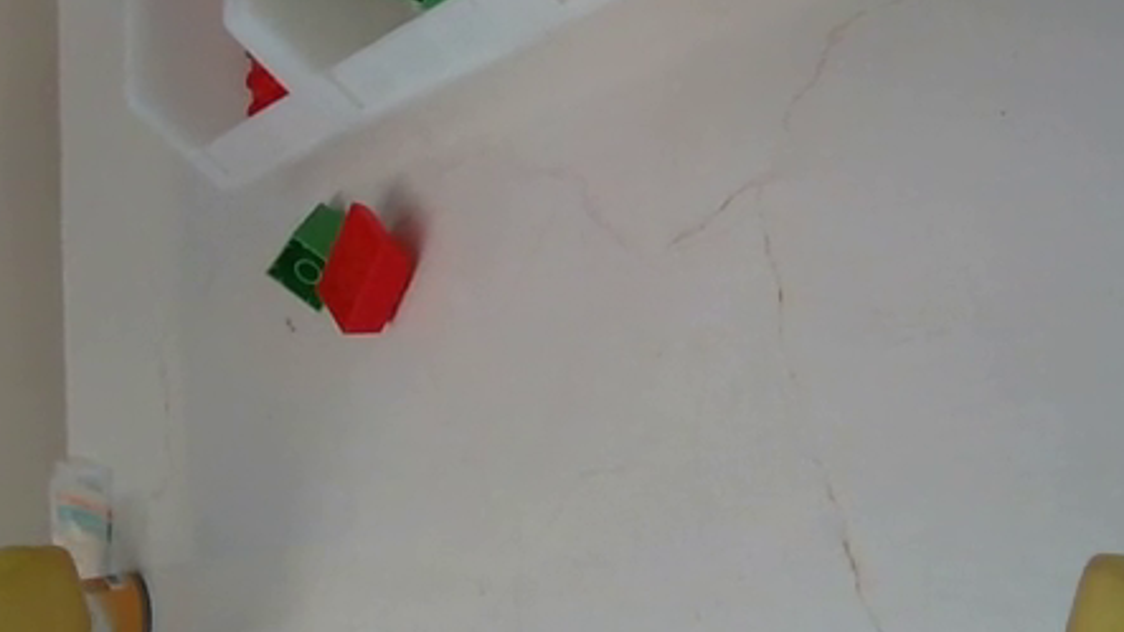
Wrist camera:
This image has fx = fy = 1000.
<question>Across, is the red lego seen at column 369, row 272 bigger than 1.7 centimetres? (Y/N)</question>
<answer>Y</answer>
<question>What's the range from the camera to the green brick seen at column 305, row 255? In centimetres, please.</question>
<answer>approximately 45.3 centimetres</answer>
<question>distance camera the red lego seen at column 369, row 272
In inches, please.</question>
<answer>approximately 16.3 inches</answer>
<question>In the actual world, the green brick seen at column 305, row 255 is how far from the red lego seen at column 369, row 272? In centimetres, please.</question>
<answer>approximately 5.4 centimetres</answer>
